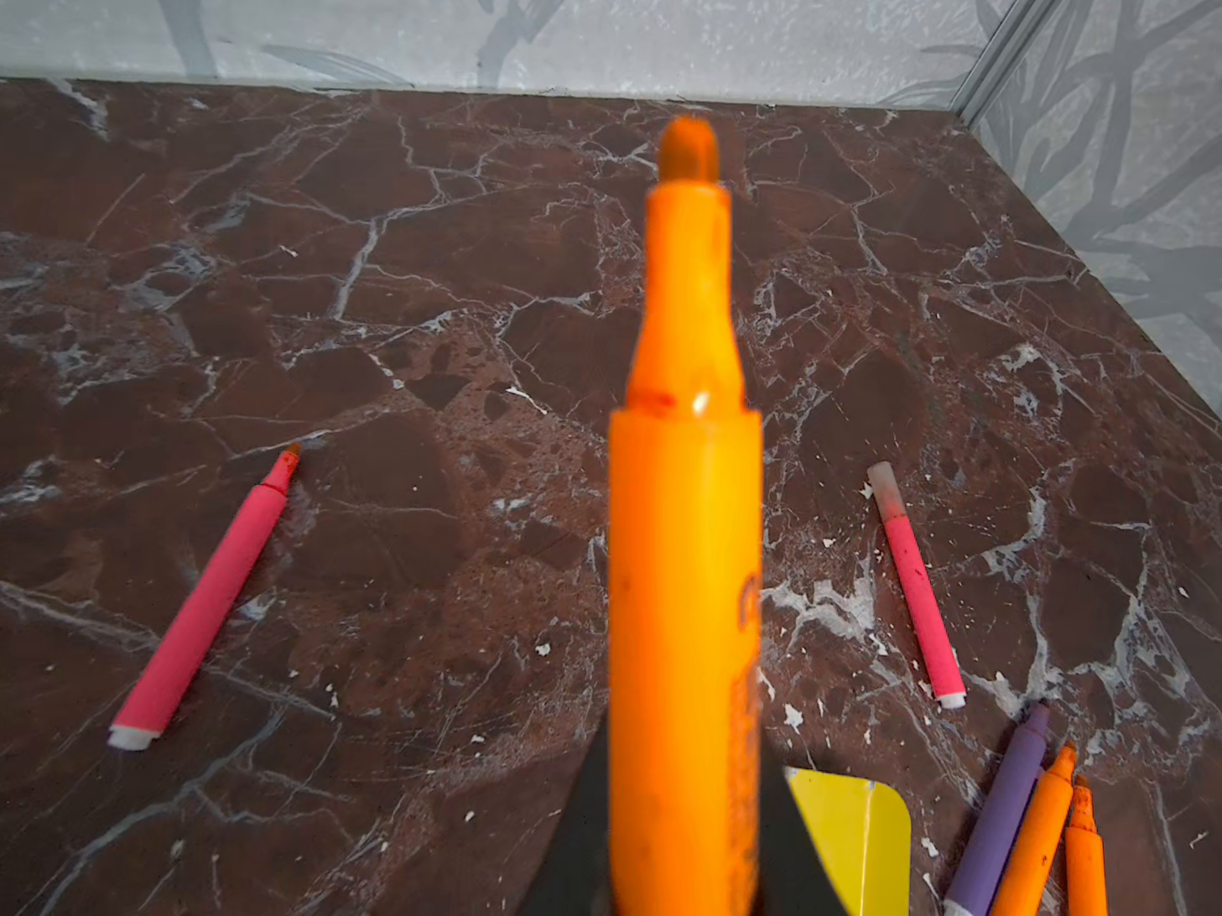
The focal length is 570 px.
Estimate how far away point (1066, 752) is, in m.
0.302
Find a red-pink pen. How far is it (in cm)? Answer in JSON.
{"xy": [171, 669], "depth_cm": 21.7}
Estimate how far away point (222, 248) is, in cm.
33.1
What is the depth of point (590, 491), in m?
0.316
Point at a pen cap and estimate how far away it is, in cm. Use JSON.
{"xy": [881, 477], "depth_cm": 36.3}
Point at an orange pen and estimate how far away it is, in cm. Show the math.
Location: (685, 431)
Endpoints: (610, 516), (761, 516)
Apparent span = 761 - 610 = 151 px
Actual span ≈ 1.4 cm
Distance = focal length · actual span / apparent span = 570 · 1.4 / 151 = 5.3 cm
